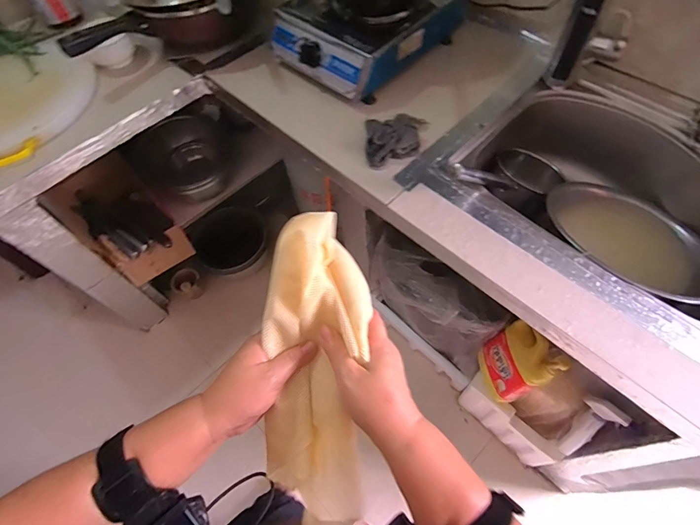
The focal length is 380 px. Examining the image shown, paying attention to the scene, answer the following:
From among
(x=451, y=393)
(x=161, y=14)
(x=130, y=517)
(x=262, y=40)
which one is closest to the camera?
(x=130, y=517)

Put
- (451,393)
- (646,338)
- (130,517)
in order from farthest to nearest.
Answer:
(451,393) > (646,338) > (130,517)

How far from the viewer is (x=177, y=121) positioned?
1272 mm

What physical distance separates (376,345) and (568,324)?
14.59 inches

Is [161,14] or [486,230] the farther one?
[161,14]

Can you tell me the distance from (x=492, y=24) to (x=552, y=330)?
75.3cm

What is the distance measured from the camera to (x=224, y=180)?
4.045 ft

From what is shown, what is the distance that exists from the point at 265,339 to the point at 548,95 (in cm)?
81.3

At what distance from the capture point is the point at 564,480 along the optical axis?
3.516 feet

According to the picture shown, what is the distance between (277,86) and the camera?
89.7cm

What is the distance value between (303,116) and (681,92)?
29.82 inches

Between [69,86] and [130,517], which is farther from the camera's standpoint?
[69,86]

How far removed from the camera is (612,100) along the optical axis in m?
0.796

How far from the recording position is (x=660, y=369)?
512 millimetres

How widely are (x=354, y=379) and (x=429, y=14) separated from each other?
31.19 inches

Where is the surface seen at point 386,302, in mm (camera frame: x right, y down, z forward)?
(128, 143, 1354)

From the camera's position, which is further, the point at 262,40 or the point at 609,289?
the point at 262,40

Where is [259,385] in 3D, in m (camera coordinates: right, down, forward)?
(-0.079, 0.107, 0.335)

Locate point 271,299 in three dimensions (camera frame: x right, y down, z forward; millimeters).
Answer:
(-72, 34, 351)

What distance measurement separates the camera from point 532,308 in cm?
58.4

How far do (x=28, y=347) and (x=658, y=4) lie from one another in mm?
2246

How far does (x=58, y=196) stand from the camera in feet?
4.003

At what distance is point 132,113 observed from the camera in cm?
90.0
